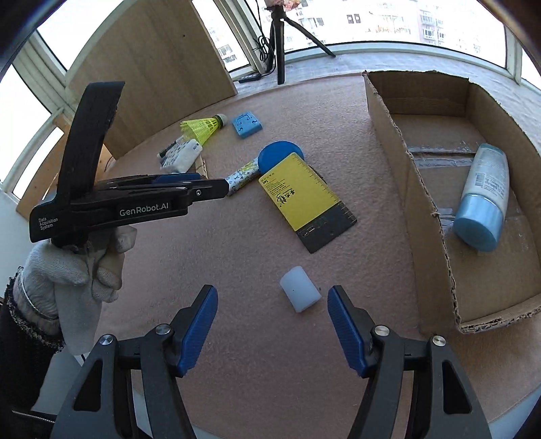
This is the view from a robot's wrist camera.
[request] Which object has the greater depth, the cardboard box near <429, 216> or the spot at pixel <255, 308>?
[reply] the spot at pixel <255, 308>
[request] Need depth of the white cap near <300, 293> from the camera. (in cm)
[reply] around 14.6 cm
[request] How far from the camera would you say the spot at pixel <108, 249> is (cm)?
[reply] around 13.9 cm
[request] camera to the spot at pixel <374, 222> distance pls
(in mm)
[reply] around 160 mm
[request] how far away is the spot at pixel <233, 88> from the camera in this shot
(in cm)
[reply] around 39.1 cm
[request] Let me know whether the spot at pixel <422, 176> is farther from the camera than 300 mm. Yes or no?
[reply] no
